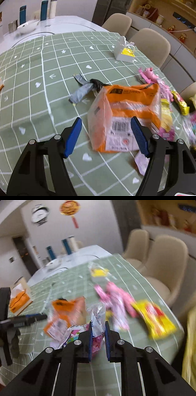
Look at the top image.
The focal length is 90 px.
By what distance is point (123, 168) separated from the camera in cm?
12.6

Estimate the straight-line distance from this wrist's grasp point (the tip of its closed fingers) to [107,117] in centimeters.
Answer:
0.8

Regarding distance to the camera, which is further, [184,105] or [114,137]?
[184,105]

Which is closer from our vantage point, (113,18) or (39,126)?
(39,126)

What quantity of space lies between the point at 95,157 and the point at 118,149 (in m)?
0.044

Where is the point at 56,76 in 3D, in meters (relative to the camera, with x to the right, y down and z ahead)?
(-0.099, -0.049, 0.198)

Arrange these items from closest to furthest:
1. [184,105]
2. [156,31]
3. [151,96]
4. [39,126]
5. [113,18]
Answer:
1. [39,126]
2. [151,96]
3. [184,105]
4. [156,31]
5. [113,18]

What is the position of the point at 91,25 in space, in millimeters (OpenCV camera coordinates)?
(-55, -472, 475)

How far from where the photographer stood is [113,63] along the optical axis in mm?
271

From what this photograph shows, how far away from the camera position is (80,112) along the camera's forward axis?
0.169 meters

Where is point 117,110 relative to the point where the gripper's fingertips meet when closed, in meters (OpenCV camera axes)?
(0.025, -0.008, 0.041)

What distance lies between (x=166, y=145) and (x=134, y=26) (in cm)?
129.4

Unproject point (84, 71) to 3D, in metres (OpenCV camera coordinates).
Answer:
(-0.034, -0.067, 0.226)

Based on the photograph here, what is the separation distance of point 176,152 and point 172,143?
0.040ft

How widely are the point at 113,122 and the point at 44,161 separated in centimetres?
14.8

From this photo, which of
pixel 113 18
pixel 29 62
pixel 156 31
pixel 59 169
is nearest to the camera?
pixel 59 169

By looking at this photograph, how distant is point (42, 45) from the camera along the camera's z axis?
258 mm

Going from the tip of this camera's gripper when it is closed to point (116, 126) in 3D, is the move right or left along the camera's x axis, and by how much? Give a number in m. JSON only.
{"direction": "right", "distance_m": 0.023}

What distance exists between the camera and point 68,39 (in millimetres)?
304

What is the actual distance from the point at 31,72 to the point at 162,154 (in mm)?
285

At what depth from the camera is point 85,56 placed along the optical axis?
10.29 inches

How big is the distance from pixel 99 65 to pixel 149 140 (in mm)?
228

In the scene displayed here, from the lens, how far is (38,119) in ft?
0.462

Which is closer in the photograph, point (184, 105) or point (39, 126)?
point (39, 126)

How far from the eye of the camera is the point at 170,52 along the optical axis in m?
0.656

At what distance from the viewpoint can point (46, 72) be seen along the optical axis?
19.8 centimetres

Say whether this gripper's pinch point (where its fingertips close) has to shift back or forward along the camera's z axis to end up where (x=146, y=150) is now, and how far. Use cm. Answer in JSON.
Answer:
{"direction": "back", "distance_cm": 7.1}
